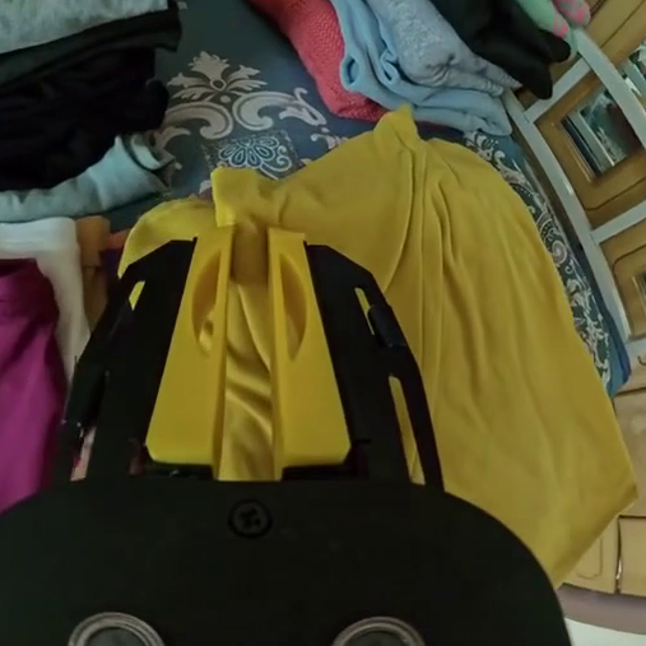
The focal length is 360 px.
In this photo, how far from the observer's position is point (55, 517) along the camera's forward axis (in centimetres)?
4.3

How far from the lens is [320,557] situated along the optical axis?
0.05 metres

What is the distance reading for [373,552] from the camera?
0.05 m

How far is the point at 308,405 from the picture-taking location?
0.246 ft

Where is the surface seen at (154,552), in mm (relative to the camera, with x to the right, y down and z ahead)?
(-23, 35, 45)

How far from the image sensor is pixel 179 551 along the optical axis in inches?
1.80

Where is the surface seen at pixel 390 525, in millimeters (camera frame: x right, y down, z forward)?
(12, 33, 55)

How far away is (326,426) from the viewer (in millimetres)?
73

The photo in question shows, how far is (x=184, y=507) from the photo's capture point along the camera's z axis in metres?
0.05

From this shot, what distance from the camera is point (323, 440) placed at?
0.07 meters

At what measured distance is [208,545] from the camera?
47 millimetres
